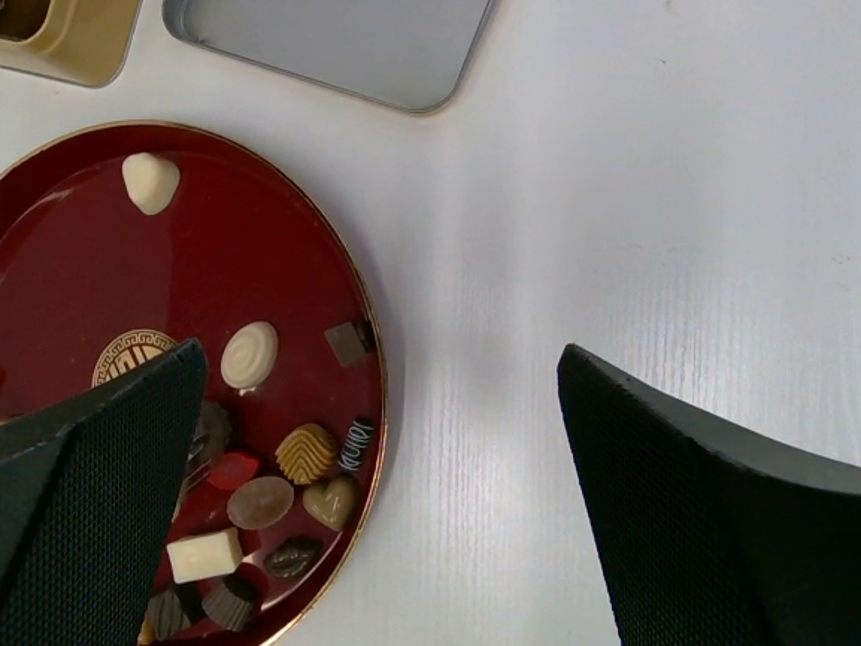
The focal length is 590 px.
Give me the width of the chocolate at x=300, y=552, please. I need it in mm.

Close to 18 millimeters.

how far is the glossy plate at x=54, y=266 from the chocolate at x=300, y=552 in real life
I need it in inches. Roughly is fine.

~9 inches

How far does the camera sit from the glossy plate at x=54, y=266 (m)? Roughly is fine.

Roughly 0.36 meters.

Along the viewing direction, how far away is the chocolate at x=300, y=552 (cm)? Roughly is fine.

I'd say 30 centimeters.

